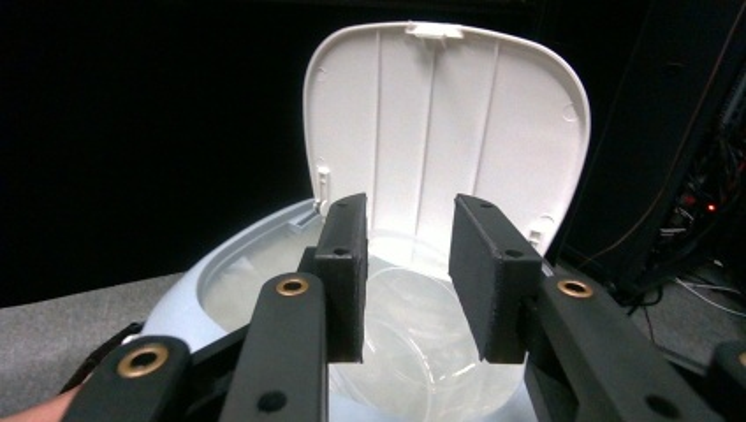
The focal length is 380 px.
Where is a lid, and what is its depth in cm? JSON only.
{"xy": [446, 113], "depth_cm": 21.2}
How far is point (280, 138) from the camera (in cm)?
112.4
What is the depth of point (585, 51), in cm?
117.7
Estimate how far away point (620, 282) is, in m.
1.422
